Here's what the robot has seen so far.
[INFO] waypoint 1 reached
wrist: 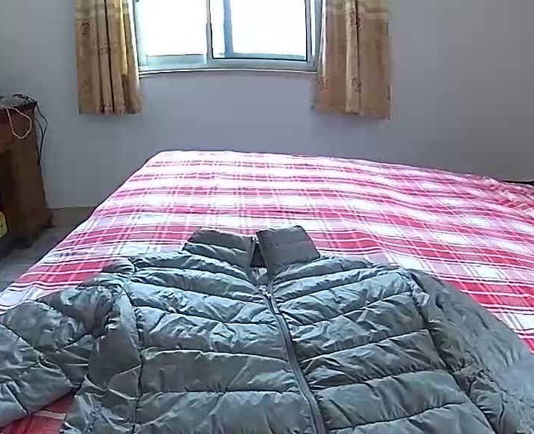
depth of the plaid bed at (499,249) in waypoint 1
3.1 feet
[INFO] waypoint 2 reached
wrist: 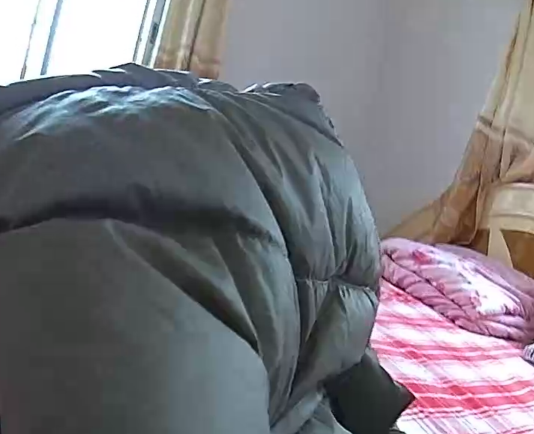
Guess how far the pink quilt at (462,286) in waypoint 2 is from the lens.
4.4 feet
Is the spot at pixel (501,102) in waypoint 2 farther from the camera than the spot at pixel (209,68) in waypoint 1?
no
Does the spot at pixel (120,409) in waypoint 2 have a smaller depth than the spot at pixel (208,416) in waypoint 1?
yes
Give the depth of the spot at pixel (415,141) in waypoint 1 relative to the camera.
8.1 feet
